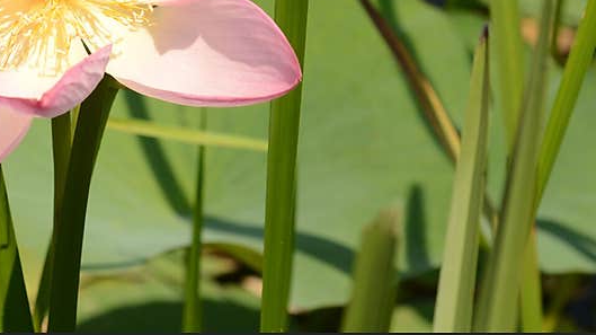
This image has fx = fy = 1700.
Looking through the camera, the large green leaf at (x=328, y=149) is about 33.3 inches away.
